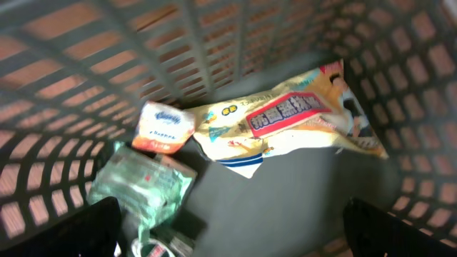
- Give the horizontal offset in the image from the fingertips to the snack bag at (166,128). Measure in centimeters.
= left 6.4
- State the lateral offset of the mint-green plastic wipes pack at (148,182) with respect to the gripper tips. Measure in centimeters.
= left 8.6
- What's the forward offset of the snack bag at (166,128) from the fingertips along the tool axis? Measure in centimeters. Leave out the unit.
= 13.6
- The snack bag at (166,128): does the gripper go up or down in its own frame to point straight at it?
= down
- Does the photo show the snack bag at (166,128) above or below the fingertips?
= above
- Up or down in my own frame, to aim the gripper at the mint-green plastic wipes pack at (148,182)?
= down
